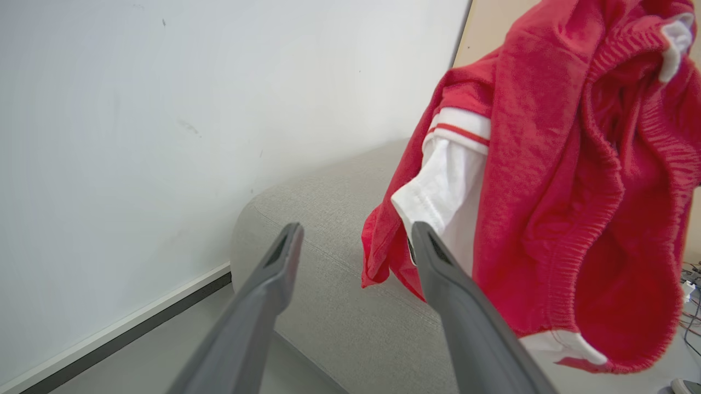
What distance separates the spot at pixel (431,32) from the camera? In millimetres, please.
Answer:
1104 mm from the camera.
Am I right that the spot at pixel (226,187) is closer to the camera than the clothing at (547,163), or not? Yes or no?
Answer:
no
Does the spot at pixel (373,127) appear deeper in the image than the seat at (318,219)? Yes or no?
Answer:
yes
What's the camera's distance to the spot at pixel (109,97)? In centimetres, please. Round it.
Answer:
Estimated at 38 cm.
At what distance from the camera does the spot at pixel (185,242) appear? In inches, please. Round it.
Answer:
It's 23 in away.
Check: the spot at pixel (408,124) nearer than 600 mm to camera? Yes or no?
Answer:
no
